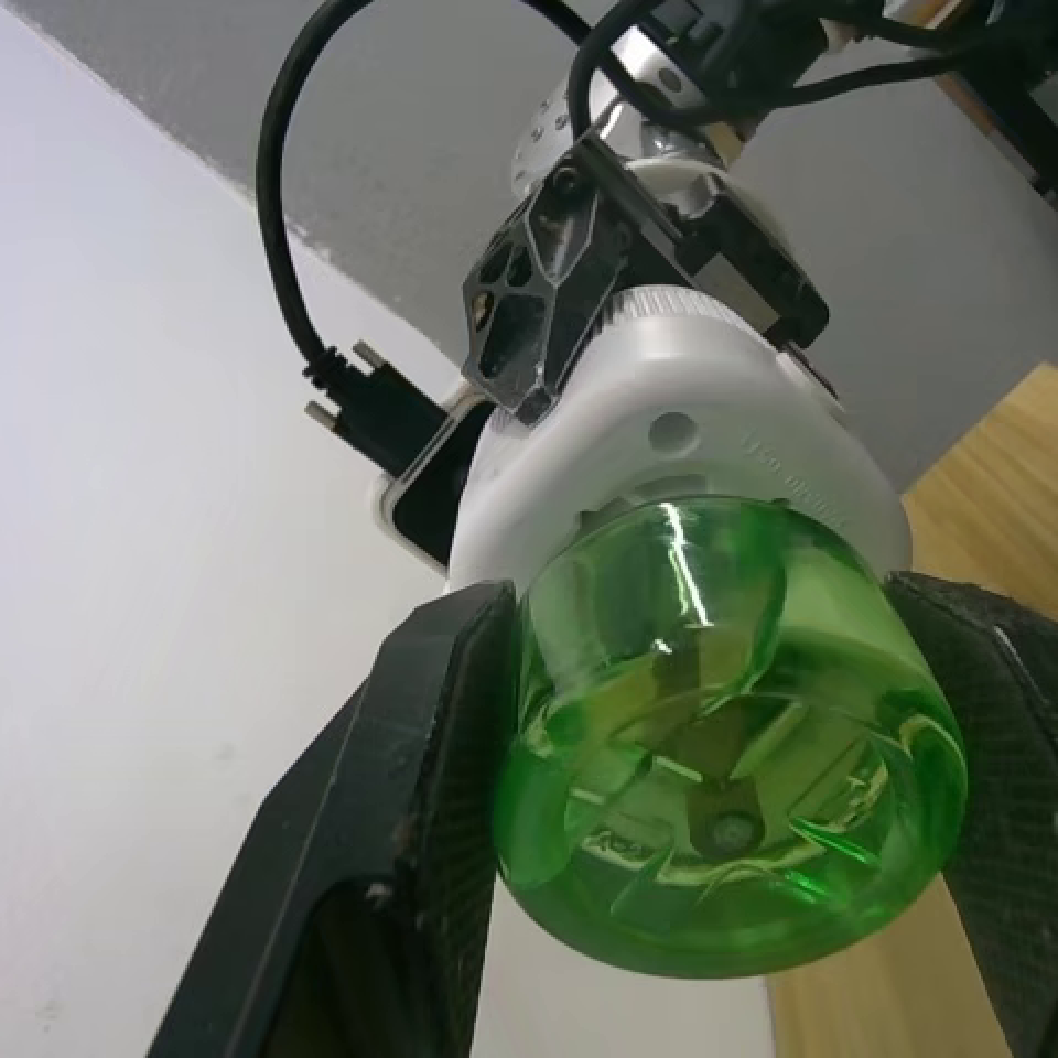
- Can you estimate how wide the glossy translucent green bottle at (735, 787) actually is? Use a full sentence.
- The real width of the glossy translucent green bottle at (735, 787) is roughly 39 millimetres.
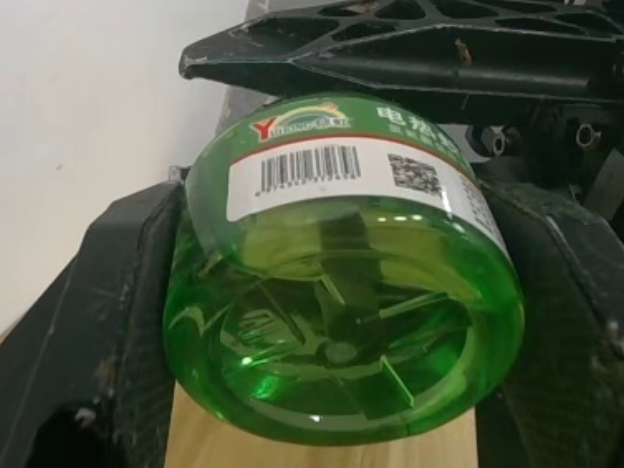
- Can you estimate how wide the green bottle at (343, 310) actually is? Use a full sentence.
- The real width of the green bottle at (343, 310) is roughly 38 millimetres.
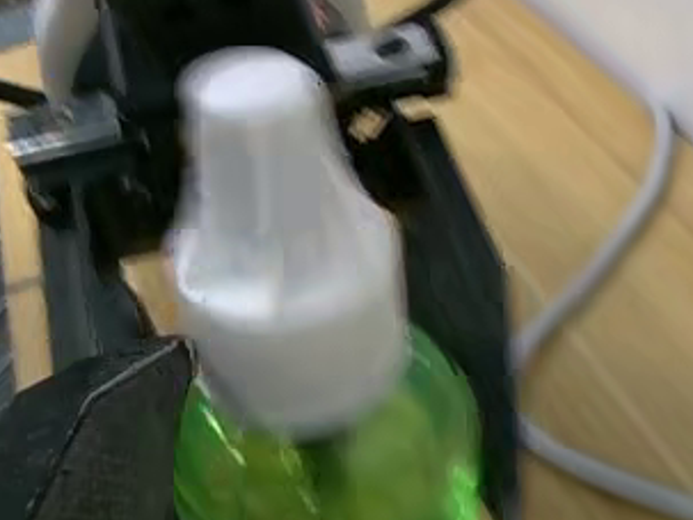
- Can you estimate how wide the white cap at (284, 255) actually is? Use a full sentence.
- The real width of the white cap at (284, 255) is roughly 28 millimetres.
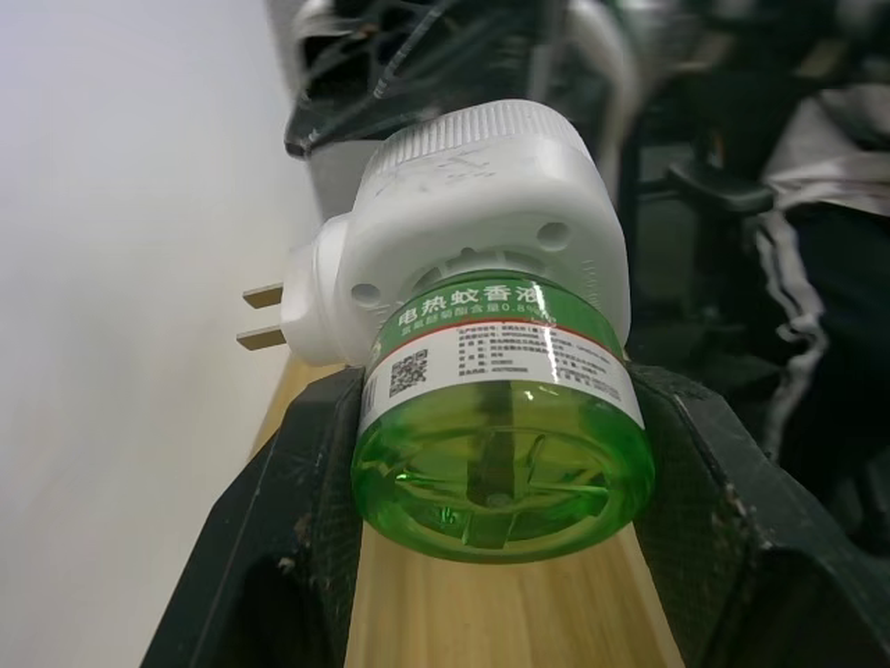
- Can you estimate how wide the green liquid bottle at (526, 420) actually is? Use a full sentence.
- The real width of the green liquid bottle at (526, 420) is roughly 37 millimetres.
